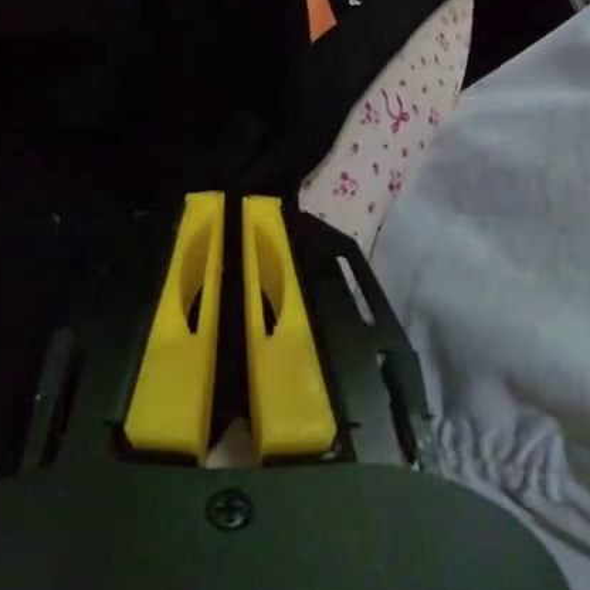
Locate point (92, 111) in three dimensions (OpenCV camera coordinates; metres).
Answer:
(-0.097, -0.086, 0.161)

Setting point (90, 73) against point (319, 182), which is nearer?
point (90, 73)

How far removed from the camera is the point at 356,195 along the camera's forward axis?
270mm

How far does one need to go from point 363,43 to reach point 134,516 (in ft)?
1.04

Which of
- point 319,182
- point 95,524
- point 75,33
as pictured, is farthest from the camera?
point 319,182

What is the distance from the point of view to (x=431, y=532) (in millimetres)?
54

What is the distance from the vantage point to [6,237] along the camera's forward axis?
150 millimetres

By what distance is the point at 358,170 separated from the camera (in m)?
0.27

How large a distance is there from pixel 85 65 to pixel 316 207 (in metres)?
0.16

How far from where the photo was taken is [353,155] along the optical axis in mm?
267

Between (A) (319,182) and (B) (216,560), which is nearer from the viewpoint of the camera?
(B) (216,560)

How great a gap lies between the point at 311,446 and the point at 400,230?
225 millimetres

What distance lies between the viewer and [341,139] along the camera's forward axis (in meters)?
0.26

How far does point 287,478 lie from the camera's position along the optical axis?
58 mm

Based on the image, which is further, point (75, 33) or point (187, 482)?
point (75, 33)

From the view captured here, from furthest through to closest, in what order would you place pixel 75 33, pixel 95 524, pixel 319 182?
pixel 319 182
pixel 75 33
pixel 95 524

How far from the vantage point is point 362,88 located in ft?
0.87

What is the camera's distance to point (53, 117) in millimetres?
154

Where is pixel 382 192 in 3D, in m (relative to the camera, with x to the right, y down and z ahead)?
(0.065, -0.073, 0.284)

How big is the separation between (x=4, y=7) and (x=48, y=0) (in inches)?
0.89

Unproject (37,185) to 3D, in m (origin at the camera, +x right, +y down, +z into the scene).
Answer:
(-0.120, -0.047, 0.156)

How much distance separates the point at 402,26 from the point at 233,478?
357 millimetres

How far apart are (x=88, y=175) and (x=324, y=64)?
0.579 ft
